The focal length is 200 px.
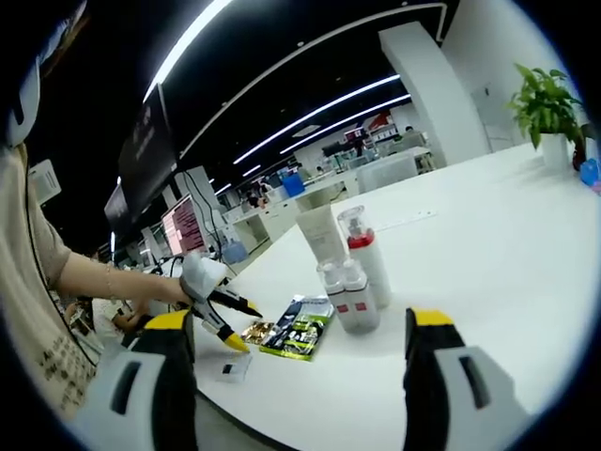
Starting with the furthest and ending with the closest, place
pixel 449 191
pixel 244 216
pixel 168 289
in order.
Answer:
1. pixel 244 216
2. pixel 449 191
3. pixel 168 289

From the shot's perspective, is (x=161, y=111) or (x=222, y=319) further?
(x=161, y=111)

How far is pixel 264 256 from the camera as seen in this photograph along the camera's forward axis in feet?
2.721

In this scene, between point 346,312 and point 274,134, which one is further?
point 274,134

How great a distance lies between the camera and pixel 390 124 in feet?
15.193

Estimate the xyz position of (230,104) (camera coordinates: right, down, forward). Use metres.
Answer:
(-1.128, -1.988, 2.689)

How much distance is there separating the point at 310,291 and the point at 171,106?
3.117 metres

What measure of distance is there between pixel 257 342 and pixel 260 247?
12.305 ft

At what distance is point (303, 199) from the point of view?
303.6 centimetres

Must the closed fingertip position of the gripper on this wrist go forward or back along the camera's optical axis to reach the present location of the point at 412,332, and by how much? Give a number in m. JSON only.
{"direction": "back", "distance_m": 0.051}

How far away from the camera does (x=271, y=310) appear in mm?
416

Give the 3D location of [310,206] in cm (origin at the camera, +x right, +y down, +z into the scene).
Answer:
(18.6, -29.4, 312.9)

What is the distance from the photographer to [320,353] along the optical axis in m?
0.245

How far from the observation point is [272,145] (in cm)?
516.1

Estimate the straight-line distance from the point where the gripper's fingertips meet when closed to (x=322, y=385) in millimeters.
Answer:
162

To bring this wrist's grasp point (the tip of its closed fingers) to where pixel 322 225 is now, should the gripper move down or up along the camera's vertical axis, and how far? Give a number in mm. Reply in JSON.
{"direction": "up", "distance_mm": 54}

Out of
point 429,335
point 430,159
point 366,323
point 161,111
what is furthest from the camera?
point 430,159

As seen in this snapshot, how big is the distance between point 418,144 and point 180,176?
527.4 cm

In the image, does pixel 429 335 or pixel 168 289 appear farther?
pixel 168 289

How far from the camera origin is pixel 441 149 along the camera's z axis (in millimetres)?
1912

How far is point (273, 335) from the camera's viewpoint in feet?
1.053

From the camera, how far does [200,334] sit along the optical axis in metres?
0.412

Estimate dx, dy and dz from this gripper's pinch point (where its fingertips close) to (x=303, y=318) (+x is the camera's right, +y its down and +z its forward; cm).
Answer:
(-0.2, 11.9, 20.7)

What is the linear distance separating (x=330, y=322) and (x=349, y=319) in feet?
0.199

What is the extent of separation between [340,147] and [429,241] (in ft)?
16.722

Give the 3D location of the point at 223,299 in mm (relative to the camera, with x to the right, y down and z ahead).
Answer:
(-151, 151, 358)

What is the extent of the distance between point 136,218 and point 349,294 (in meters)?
0.979
